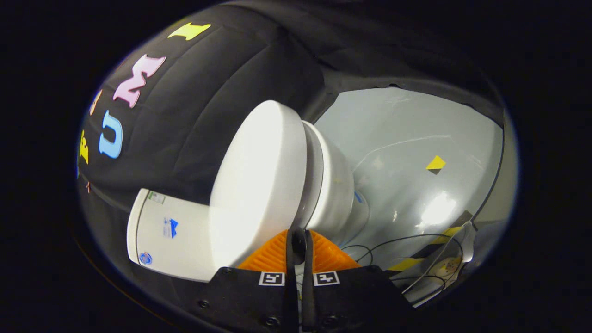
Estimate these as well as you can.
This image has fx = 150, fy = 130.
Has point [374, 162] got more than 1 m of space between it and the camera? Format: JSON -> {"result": false}
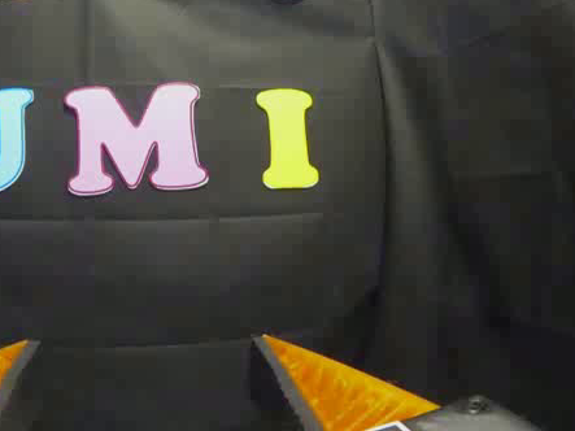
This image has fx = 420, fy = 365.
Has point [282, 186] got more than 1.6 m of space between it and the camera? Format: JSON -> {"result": false}
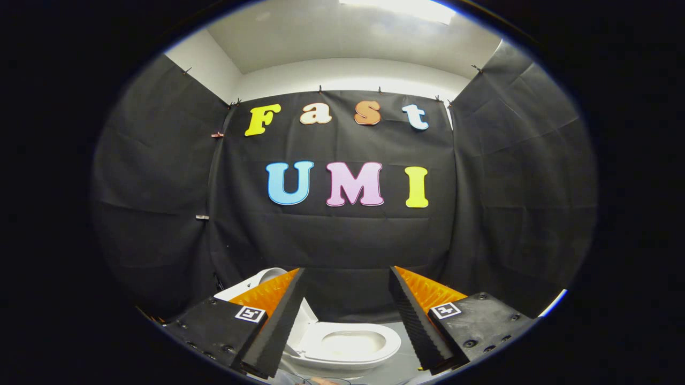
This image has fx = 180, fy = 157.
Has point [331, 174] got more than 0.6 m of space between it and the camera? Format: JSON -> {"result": true}
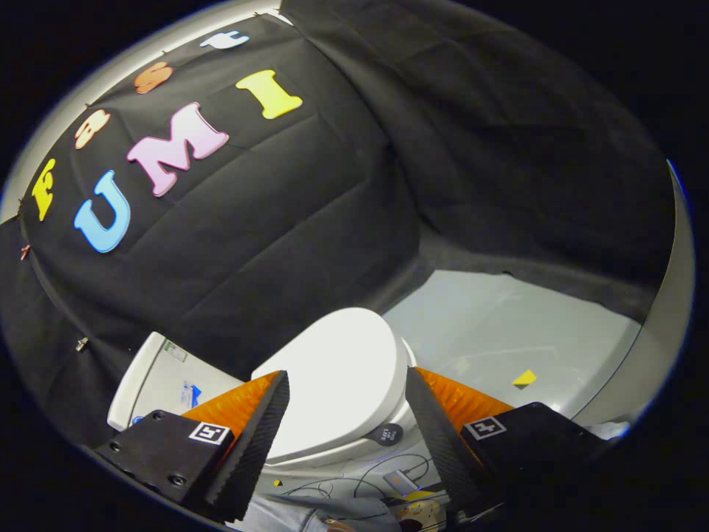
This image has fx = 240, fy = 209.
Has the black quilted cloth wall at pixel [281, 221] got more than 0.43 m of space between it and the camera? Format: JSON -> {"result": true}
